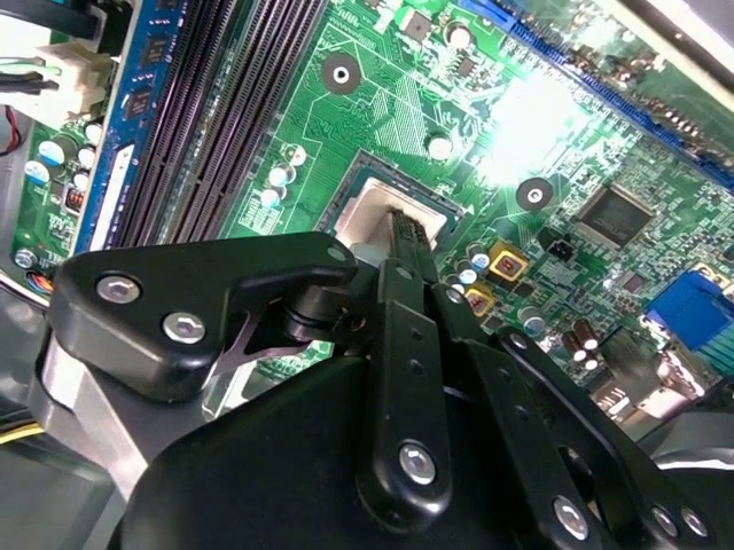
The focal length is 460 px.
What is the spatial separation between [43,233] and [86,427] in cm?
13.0

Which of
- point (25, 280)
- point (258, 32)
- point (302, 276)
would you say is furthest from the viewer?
point (25, 280)

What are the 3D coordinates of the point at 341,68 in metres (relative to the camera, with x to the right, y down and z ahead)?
(-0.008, -0.062, 0.137)

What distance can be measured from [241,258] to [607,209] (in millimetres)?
126

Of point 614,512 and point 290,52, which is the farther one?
point 290,52

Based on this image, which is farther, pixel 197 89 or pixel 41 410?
pixel 197 89

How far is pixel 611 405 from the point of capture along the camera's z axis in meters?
0.194

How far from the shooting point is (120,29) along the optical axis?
120 mm

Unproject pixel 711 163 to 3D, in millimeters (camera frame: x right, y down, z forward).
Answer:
(101, -32, 131)

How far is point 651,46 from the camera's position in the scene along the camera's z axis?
0.221 ft

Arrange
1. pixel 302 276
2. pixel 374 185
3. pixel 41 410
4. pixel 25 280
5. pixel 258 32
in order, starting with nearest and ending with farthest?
pixel 41 410, pixel 302 276, pixel 258 32, pixel 374 185, pixel 25 280

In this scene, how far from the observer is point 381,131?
0.146 m

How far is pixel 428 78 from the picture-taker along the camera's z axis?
0.138 m

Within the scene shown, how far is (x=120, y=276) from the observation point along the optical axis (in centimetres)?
7.4

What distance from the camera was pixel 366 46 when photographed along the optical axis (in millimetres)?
133

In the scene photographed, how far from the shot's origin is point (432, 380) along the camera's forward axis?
0.267ft

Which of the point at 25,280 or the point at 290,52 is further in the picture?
the point at 25,280

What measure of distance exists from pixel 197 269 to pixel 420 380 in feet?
0.149

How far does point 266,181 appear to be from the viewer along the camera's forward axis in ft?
0.512

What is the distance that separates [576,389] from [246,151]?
0.120 metres

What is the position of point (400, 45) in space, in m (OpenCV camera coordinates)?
(0.010, -0.067, 0.133)

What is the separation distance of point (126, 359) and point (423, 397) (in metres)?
0.047
